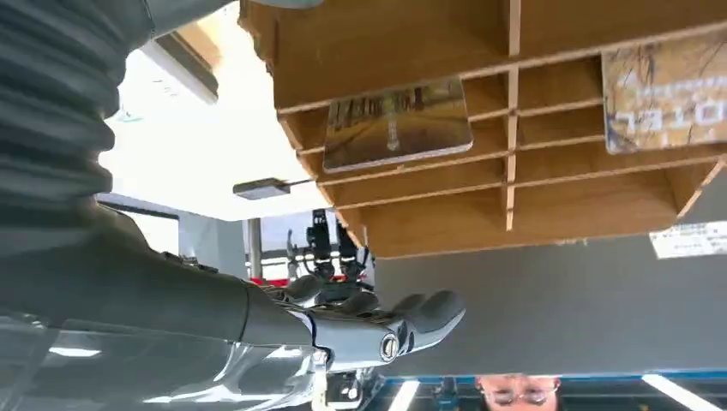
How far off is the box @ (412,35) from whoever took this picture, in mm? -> 150
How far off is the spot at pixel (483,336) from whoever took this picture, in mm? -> 340
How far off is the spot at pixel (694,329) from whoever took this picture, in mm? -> 306
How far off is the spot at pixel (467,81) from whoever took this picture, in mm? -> 167
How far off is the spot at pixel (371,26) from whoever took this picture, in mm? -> 156
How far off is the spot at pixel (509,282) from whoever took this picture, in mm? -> 352
